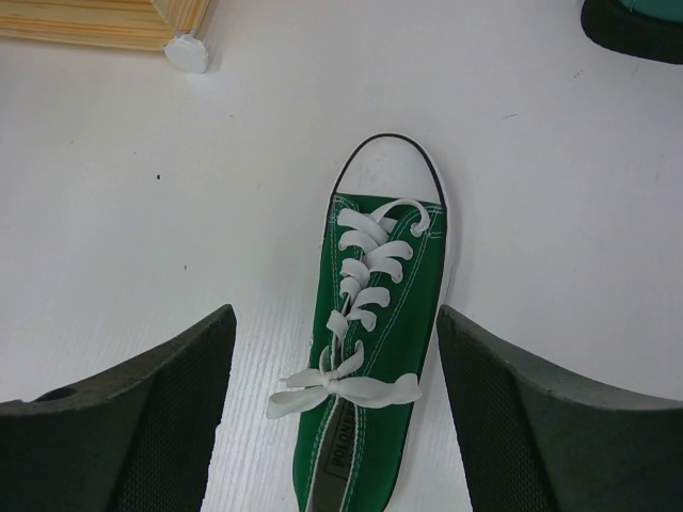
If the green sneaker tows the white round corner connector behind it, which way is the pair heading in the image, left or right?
Right

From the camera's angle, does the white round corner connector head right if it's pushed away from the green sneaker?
No

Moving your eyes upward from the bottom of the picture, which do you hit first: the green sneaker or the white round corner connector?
The green sneaker

